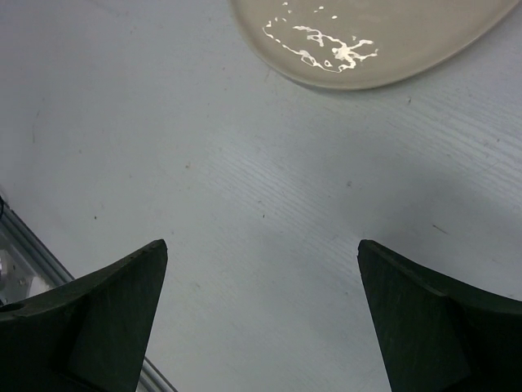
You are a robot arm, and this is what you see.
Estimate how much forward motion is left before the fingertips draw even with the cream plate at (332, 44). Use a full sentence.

The cream plate at (332, 44) lies ahead of the gripper tips, along the gripper axis, by 14.0 centimeters.

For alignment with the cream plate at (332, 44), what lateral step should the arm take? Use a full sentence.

With respect to the gripper tips, the lateral displacement of the cream plate at (332, 44) is 4.9 centimeters to the right.

